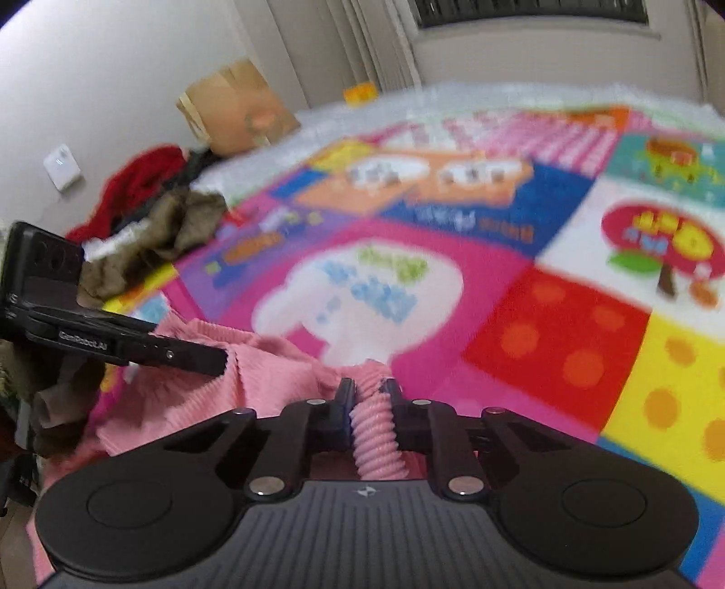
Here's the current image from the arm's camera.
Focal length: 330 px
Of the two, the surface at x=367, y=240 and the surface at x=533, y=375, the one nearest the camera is the surface at x=533, y=375.
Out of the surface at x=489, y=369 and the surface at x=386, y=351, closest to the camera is the surface at x=489, y=369.
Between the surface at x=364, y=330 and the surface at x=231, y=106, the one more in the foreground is the surface at x=364, y=330.
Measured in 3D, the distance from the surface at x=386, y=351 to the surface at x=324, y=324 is 5.3 centimeters.
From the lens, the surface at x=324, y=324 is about 23.4 centimeters away.
